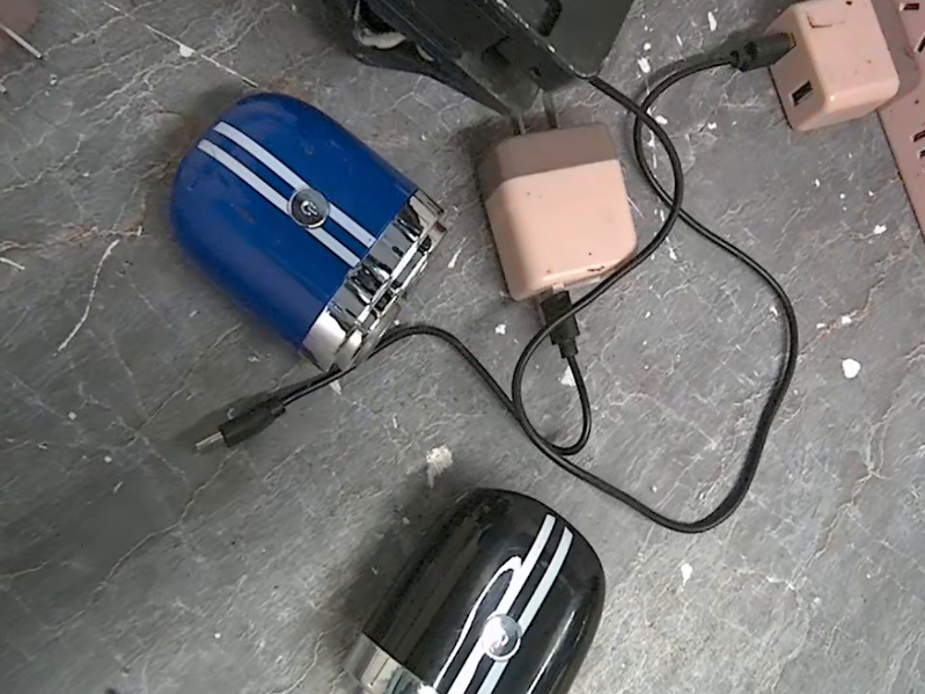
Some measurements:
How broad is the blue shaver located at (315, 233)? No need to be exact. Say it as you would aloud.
sixty-five millimetres

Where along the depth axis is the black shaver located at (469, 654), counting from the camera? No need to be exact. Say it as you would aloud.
one hundred ninety-nine millimetres

